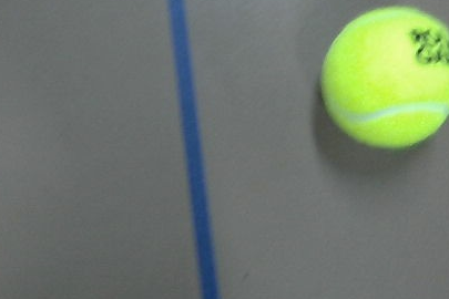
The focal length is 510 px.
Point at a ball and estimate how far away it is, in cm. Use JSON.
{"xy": [393, 66], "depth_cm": 23.0}
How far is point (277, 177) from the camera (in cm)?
26.4
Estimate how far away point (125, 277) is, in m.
0.25
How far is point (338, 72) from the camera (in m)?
0.24
